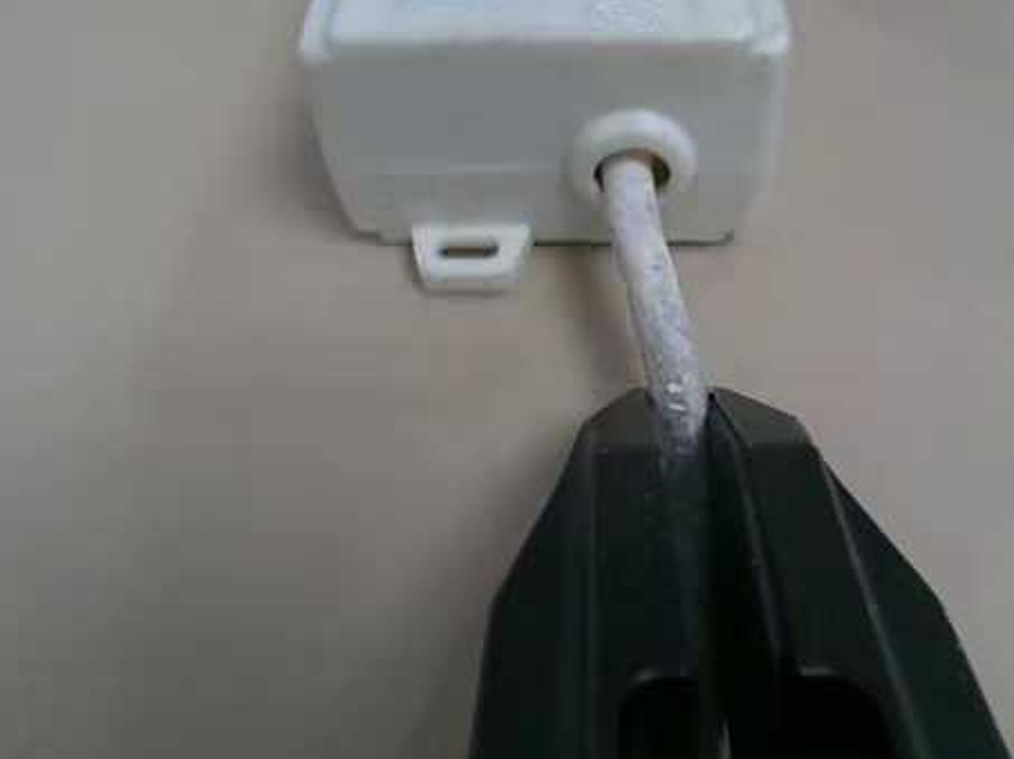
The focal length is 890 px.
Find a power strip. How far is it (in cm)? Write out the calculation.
Position in the image: (549, 1)
Opposite edges: (301, 53), (789, 53)
Apparent span = 789 - 301 = 488 px
Real span ≈ 5.6 cm
Depth = focal length × real span / apparent span = 890 × 5.6 / 488 = 10.2 cm
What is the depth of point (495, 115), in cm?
10.5
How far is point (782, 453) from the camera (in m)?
0.077
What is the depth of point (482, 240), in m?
0.118
